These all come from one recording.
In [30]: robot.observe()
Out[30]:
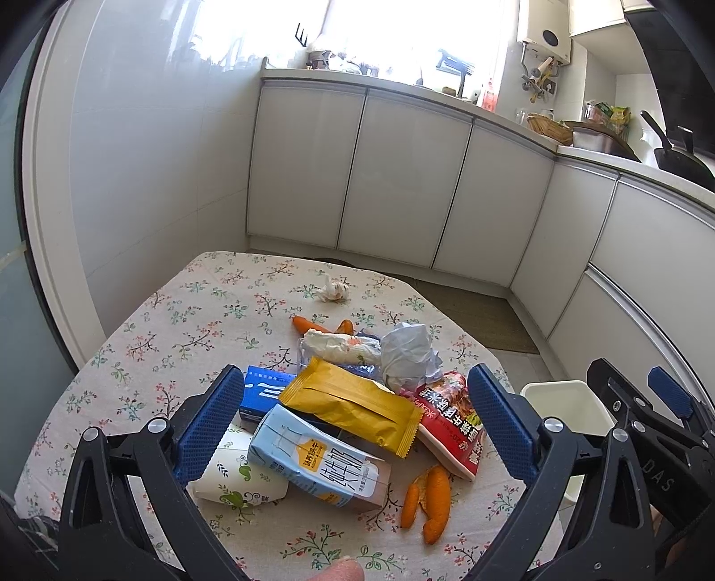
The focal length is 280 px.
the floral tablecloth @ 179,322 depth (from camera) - 0.345 m
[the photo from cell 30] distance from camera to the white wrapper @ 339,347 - 0.299 m
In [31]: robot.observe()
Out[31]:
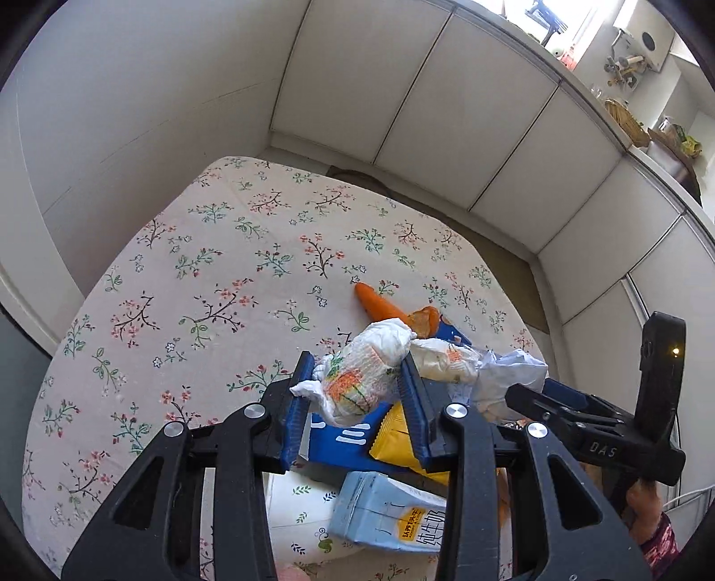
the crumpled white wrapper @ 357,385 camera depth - 0.100 m
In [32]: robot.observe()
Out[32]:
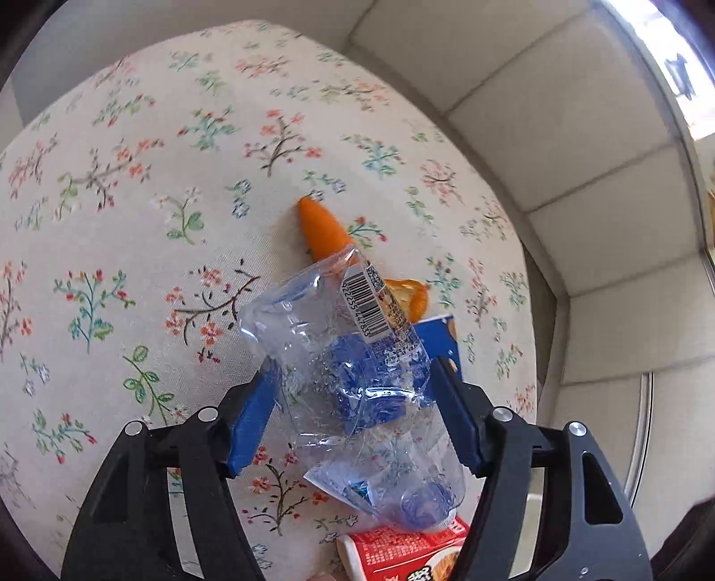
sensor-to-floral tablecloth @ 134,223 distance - 0.111 m
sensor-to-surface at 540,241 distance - 0.775 m
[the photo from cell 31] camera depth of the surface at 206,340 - 0.210 m
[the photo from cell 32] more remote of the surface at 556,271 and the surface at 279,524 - The surface at 556,271
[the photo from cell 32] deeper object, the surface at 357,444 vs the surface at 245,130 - The surface at 245,130
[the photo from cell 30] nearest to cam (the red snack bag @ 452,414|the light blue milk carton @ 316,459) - The light blue milk carton
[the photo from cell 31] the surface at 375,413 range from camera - 0.187 m
